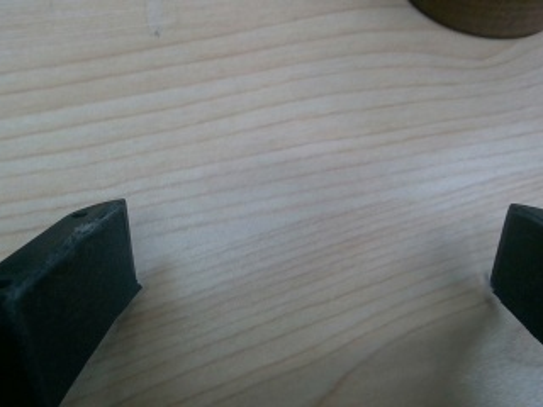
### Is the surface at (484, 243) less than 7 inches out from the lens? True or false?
True

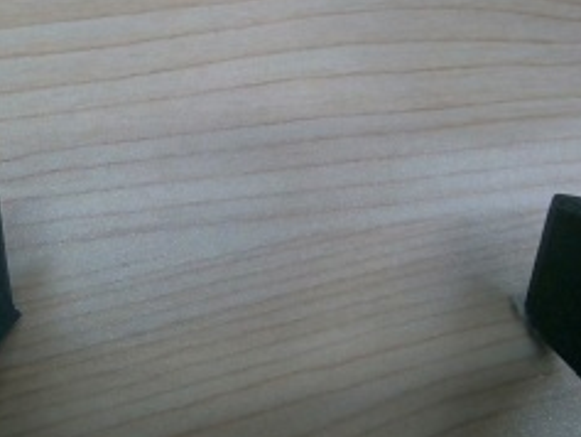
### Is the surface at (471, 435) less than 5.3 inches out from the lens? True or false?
True

